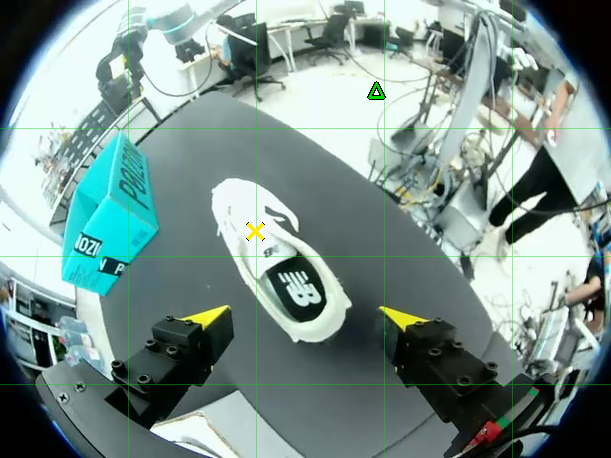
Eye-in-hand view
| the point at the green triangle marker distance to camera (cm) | 178.3 |
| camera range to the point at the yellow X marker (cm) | 23.6 |
